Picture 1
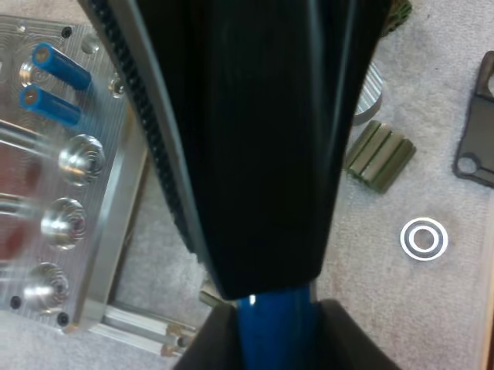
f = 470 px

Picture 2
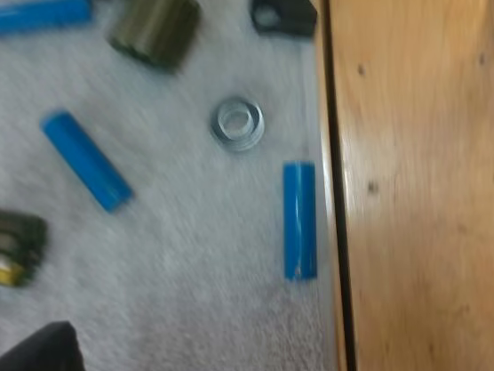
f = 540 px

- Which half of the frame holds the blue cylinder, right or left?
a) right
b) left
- b) left
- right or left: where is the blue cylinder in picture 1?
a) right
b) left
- b) left
